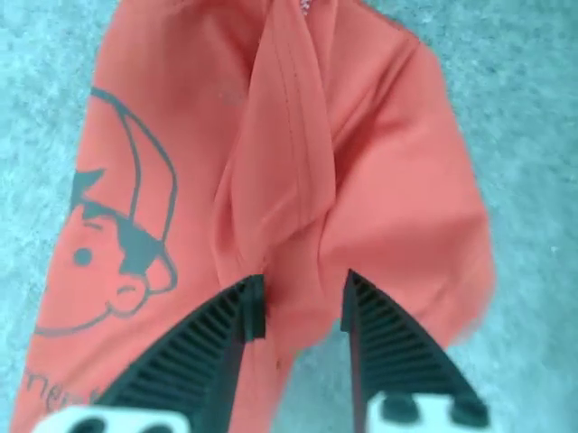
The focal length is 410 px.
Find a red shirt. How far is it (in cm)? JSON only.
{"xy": [388, 181], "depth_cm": 17.3}
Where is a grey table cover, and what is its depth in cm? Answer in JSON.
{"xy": [524, 108], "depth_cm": 18.9}
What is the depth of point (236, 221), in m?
0.180
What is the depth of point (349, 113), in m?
0.172
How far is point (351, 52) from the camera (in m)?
0.173
